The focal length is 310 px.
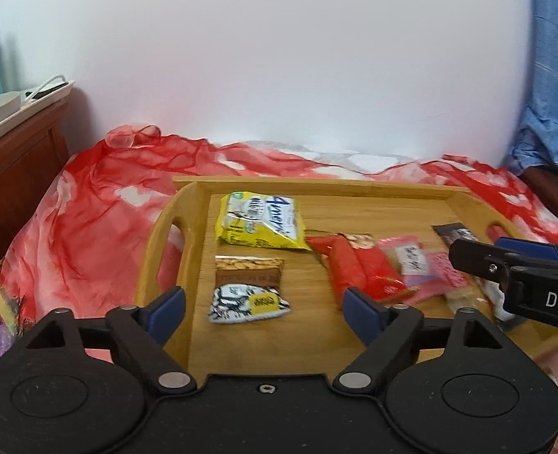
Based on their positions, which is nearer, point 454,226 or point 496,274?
point 496,274

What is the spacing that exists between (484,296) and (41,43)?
766 millimetres

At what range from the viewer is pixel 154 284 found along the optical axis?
191 mm

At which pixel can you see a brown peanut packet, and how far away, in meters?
(248, 272), 0.226 meters

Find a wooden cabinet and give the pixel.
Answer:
(1, 171)

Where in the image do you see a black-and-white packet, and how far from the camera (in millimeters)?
(246, 303), 201 millimeters

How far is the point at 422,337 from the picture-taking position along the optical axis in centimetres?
8.9

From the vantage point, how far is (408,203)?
35.2 centimetres

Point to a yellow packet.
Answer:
(260, 222)

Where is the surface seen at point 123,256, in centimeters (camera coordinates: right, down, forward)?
(-14.1, 2.8, 25.5)

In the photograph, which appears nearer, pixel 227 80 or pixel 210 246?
pixel 210 246

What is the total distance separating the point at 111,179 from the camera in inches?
15.00

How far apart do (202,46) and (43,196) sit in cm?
34.8

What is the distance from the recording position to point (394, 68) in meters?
0.489

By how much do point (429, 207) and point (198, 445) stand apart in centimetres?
37.3

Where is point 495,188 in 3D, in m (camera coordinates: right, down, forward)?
(0.407, -0.067, 0.471)

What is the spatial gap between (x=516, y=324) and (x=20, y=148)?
59.2cm

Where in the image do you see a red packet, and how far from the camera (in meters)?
(359, 270), 0.210 meters

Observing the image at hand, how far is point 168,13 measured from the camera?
15.60 inches

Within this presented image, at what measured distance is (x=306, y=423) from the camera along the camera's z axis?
5.0 cm

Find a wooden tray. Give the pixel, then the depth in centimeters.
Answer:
(190, 200), 29.0 centimeters

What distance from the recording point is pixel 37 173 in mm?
346

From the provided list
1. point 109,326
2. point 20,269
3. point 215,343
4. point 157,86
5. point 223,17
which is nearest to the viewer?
point 109,326
